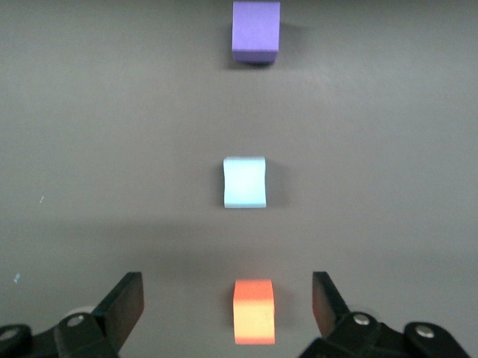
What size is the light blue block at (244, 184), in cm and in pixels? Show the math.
True size ~ 7.5 cm
Edges: (244, 157), (245, 207)
Apparent size = sqrt((245 - 244)**2 + (207 - 157)**2) = 50 px
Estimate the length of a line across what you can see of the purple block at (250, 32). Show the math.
True size ~ 6.0 cm
Edges: (232, 32), (278, 32)
Apparent size = 278 - 232 = 46 px
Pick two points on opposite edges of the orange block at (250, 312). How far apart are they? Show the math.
True size ~ 5.9 cm
Edges: (234, 312), (273, 312)
Apparent size = 273 - 234 = 39 px
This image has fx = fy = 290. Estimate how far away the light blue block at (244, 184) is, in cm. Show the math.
Distance from the camera = focal length * true size / apparent size = 290 * 7.5 / 50 = 43.5 cm
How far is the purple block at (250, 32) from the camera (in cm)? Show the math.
Distance from the camera = focal length * true size / apparent size = 290 * 6.0 / 46 = 37.8 cm
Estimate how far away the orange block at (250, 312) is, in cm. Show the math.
Distance from the camera = focal length * true size / apparent size = 290 * 5.9 / 39 = 43.9 cm
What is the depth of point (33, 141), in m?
0.462
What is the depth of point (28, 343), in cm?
9.8
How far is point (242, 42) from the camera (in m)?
0.375
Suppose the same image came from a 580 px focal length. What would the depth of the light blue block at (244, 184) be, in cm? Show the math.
Distance from the camera = focal length * true size / apparent size = 580 * 7.5 / 50 = 87.0 cm
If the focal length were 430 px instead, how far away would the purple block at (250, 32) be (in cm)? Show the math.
Distance from the camera = focal length * true size / apparent size = 430 * 6.0 / 46 = 56.1 cm
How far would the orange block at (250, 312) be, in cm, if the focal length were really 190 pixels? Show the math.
Distance from the camera = focal length * true size / apparent size = 190 * 5.9 / 39 = 28.7 cm
